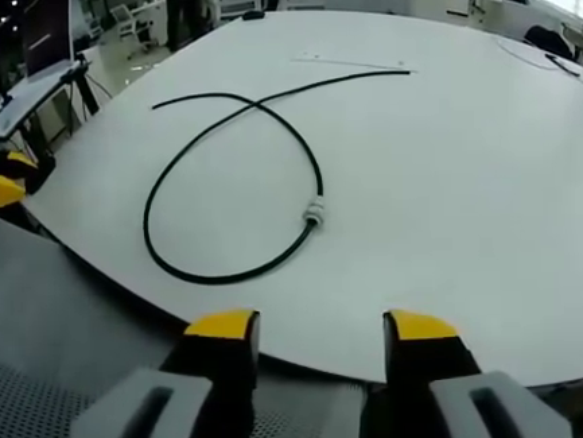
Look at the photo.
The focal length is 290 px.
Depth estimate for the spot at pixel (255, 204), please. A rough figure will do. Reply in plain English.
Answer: I'd say 32cm.
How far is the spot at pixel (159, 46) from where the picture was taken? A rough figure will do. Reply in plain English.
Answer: Depth: 347cm.
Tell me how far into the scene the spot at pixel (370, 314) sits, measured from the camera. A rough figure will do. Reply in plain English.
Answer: The spot at pixel (370, 314) sits about 23cm away.
